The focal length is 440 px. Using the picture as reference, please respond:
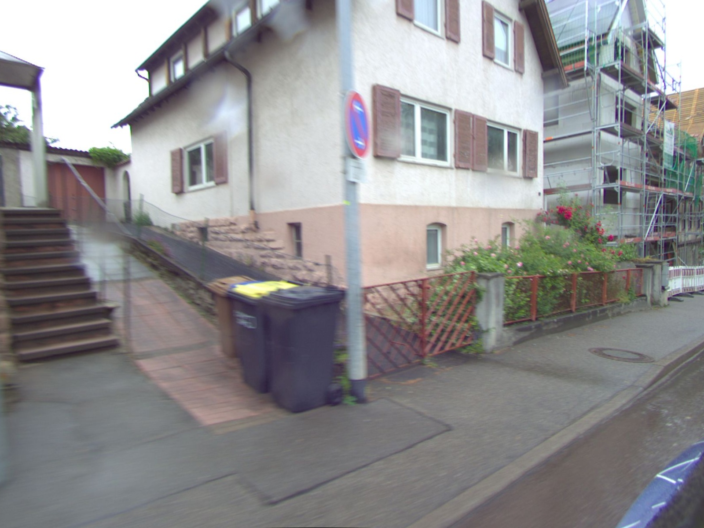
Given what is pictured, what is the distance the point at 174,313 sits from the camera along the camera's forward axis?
6.44 metres

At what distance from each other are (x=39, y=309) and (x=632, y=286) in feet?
40.7

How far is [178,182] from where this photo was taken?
41.6ft

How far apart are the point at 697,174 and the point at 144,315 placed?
29619 millimetres

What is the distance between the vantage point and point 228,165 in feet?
35.2

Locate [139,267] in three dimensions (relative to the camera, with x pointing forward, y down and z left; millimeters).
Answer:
(8319, 74, 4187)

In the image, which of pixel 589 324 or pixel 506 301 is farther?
pixel 589 324

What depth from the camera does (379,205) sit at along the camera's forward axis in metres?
8.25

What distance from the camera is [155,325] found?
234 inches

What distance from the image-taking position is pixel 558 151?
59.2 ft

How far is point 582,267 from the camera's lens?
8.94 meters

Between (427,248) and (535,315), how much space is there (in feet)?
8.46

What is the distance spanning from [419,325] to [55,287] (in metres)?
5.26

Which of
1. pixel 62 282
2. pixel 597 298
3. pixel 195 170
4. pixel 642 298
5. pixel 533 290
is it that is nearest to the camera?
pixel 62 282

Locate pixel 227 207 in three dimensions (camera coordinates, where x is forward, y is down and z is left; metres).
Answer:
(10.89, -1.39, 3.17)

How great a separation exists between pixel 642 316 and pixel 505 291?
5.63 metres

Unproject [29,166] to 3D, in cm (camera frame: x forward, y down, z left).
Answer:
(1445, -329, 1129)

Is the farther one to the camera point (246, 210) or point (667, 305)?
point (667, 305)

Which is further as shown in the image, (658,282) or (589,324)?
(658,282)

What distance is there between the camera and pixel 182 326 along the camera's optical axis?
6.02 m

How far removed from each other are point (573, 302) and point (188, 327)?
23.6 ft

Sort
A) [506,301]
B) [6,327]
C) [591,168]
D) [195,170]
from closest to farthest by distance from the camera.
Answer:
[6,327] → [506,301] → [195,170] → [591,168]

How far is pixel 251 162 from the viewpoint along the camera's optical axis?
986 centimetres
